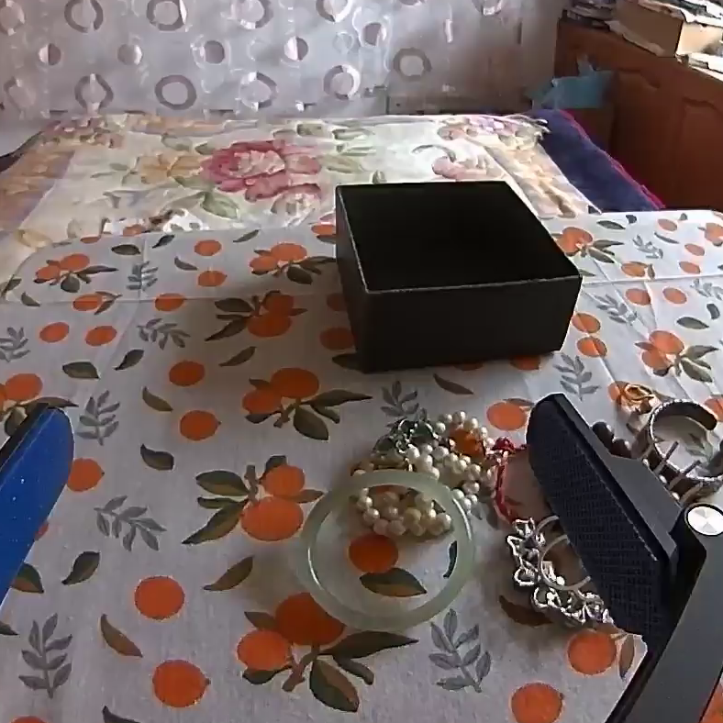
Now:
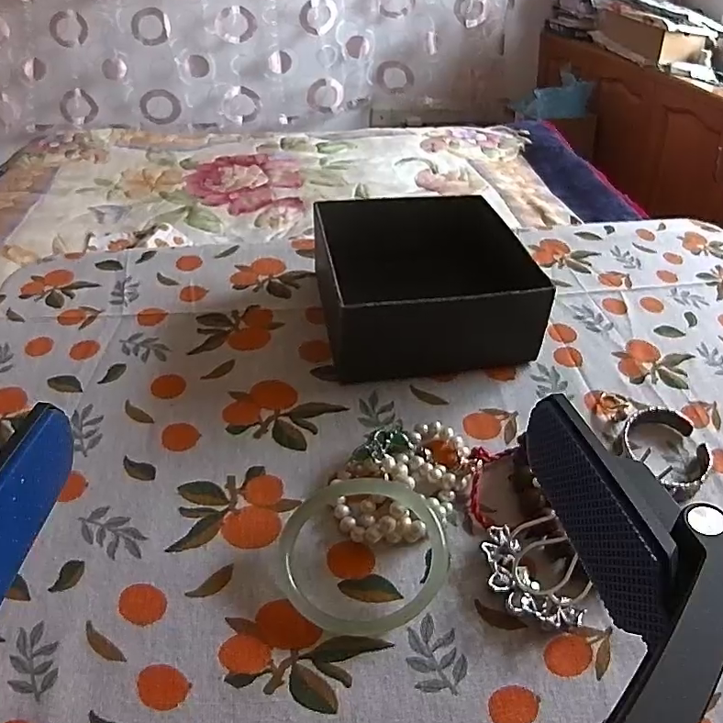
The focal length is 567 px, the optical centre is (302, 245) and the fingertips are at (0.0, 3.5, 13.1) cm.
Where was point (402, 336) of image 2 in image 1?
[428, 322]
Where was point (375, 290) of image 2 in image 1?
[399, 276]
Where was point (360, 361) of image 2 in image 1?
[383, 348]
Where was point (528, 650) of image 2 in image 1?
[553, 647]
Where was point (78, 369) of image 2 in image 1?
[94, 355]
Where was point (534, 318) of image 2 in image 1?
[559, 307]
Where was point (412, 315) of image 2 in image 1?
[439, 300]
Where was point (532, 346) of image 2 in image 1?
[557, 335]
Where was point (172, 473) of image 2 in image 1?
[191, 462]
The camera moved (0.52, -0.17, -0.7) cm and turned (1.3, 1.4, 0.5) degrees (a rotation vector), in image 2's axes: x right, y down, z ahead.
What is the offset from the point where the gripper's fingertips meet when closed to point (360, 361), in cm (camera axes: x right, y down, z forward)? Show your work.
Match in image 1: (383, 348)
Lens distortion: too large to triangulate
Depth by eye ~ 30.8 cm
Right of the camera = (x - centre x) * depth / focal length = (360 - 302) * 30.8 / 567 = 3.2 cm
Down from the camera = (y - centre y) * depth / focal length = (361 - 245) * 30.8 / 567 = 6.3 cm
Offset = (right, down, depth) - fingertips = (3.2, 6.3, 30.8) - (0.0, 3.5, 13.1) = (3.2, 2.8, 17.7) cm
Is that point where the fingertips would close? no
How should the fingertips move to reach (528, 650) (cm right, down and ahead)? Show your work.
Match in image 1: (553, 647)
Lens distortion: too large to triangulate
Depth by eye ~ 17.2 cm
Right of the camera ~ 9.2 cm
Down from the camera ~ 16.4 cm
Offset = (right, down, depth) - fingertips = (9.2, 16.4, 17.2) - (0.0, 3.5, 13.1) = (9.2, 12.9, 4.1) cm
Is that point where the fingertips would close? no
